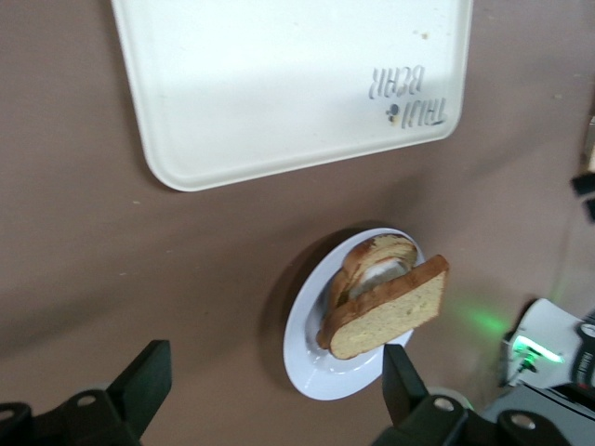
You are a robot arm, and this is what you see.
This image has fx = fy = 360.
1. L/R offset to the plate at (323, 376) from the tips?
37 mm right
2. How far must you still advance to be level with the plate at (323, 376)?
251 mm
